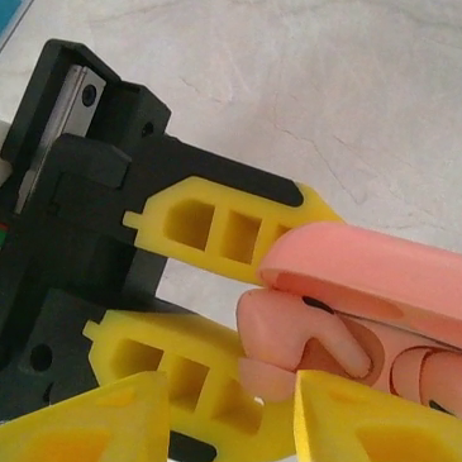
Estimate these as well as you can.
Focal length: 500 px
[request] How far laterally do the gripper fingers have to travel to be aligned with the salmon-pink charging case seen at (x=448, y=330)? Roughly is fine.
[reply] Right by 4 cm
